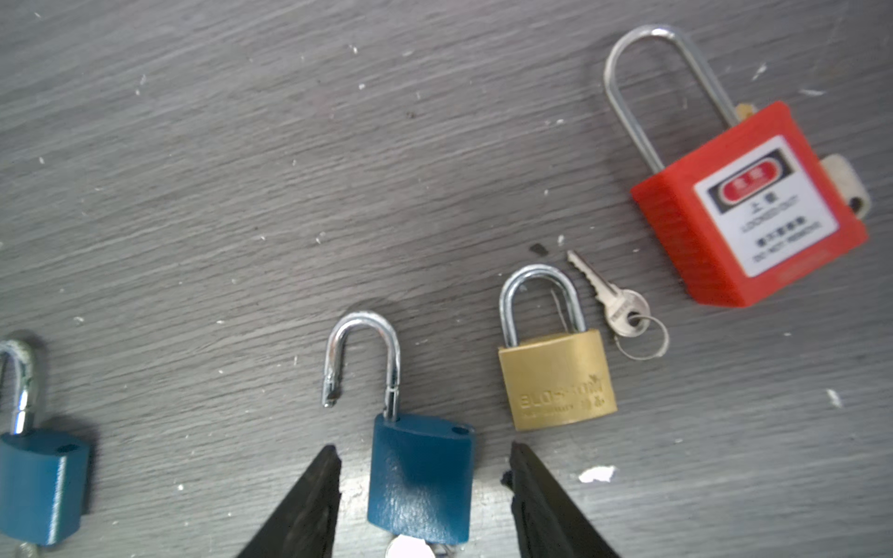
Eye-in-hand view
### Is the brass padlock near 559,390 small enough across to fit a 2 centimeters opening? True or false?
false

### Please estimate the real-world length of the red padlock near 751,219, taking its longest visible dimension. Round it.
9 centimeters

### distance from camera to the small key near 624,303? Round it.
11 centimeters

